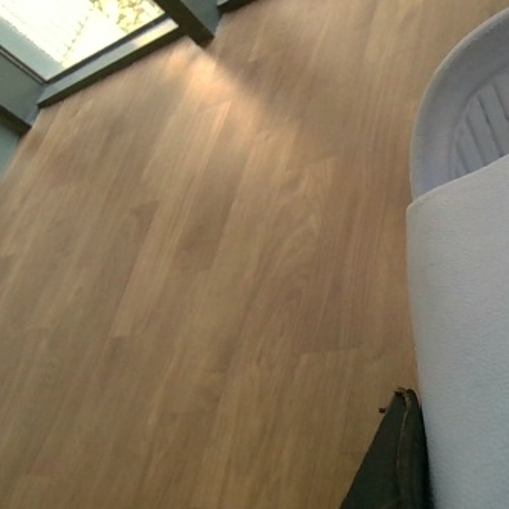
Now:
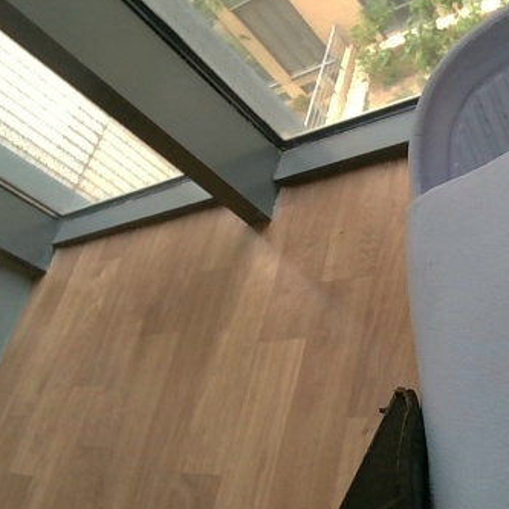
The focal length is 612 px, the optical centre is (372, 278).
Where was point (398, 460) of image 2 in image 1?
on the gripper
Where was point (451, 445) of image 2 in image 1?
on the gripper
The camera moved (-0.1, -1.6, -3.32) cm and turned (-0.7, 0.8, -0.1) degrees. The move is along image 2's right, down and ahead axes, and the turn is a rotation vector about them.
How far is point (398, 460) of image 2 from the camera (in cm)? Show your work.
Match in image 1: it moves with the camera, so can't triangulate
Estimated depth ≈ 7.4 cm
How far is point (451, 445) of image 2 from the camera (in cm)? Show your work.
Match in image 1: it moves with the camera, so can't triangulate
Estimated depth ≈ 7.4 cm
